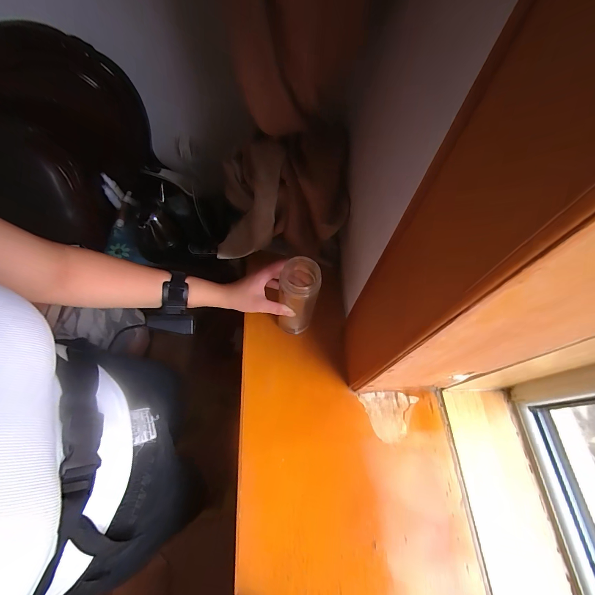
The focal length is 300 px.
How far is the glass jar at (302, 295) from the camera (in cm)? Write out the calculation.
Edges: (308, 257), (286, 332)
Actual size ≈ 13.5 cm
Apparent size = √((308 − 286)² + (332 − 257)²) = 78 px
Distance from the camera = focal length × actual size ÷ apparent size = 300 × 13.5 ÷ 78 = 51.9 cm
